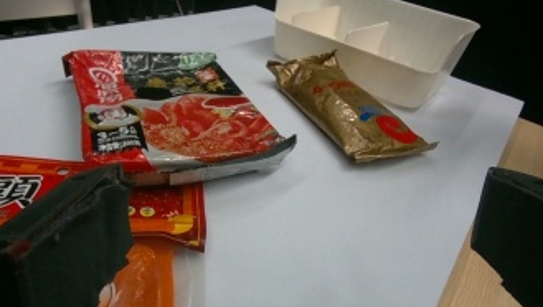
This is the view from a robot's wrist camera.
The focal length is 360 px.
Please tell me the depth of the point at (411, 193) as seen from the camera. Depth: 29.3 centimeters.
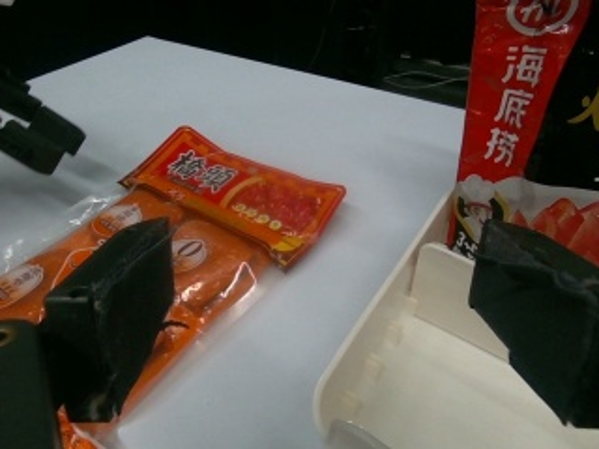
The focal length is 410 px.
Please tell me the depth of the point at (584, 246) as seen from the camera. Depth: 18.7 centimeters.
